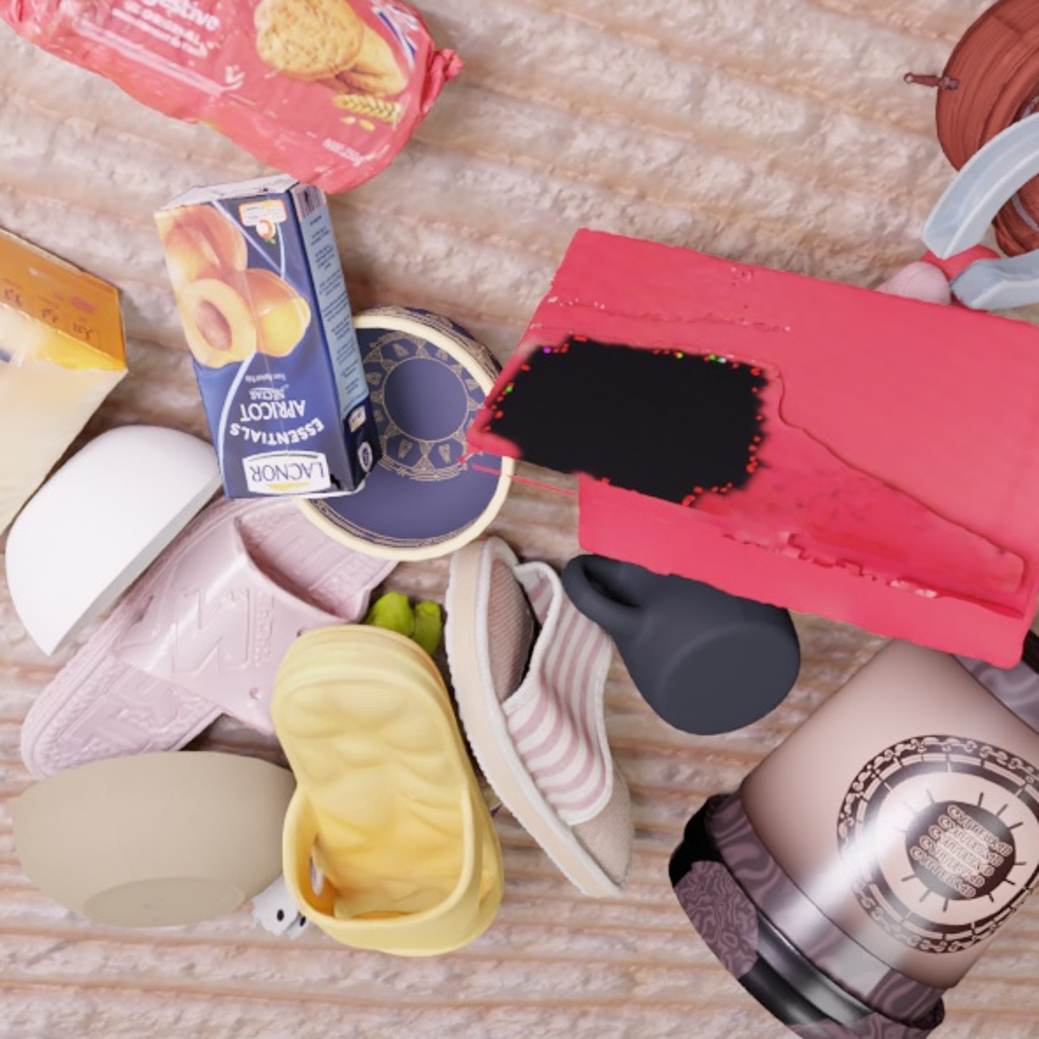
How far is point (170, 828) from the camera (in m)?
0.80
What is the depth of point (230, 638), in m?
0.75
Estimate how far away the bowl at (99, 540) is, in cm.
70.2
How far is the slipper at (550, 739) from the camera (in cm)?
83.9
